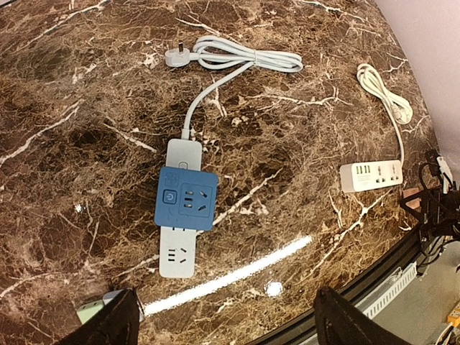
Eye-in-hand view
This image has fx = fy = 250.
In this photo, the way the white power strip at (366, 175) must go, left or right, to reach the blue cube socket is left.
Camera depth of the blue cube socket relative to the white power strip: closer.
